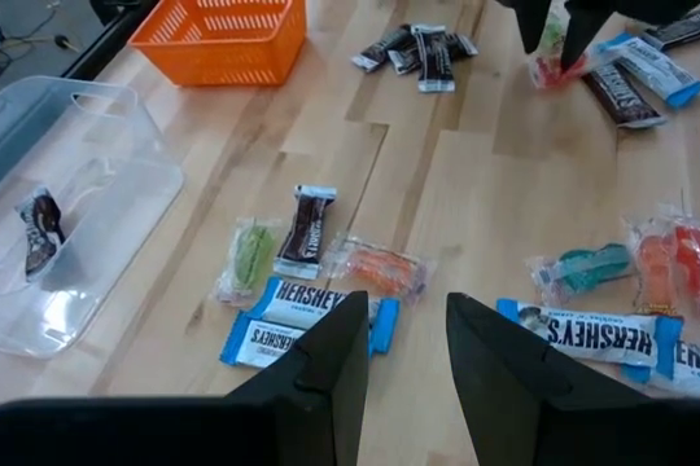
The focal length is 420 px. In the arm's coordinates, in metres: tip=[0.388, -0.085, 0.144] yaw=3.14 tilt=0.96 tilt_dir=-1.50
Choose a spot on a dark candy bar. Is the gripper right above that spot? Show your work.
Dark candy bar: pixel (633, 114)
Going straight down, the gripper lands at: (421, 423)
Offset right in the image ≈ 0.174 m
Offset up in the image ≈ 0.205 m
Image right, in the arm's axes = (cos(yaw), sin(yaw)) = (cos(3.14), sin(3.14)) = (-1.000, 0.002)
Image up, in the arm's axes = (-sin(yaw), cos(yaw)) = (-0.002, -1.000)
Move = offset right × image right + offset up × image up = 0.174 × (-1.000, 0.002) + 0.205 × (-0.002, -1.000) = (-0.174, -0.205) m
New position = tip + move = (0.388, -0.085) + (-0.174, -0.205) = (0.214, -0.290) m
Distance to move = √((-0.174)² + (-0.205)²) = 0.269 m
Lined up (within 0.02 m)? 0.269 ≥ 0.02, so no
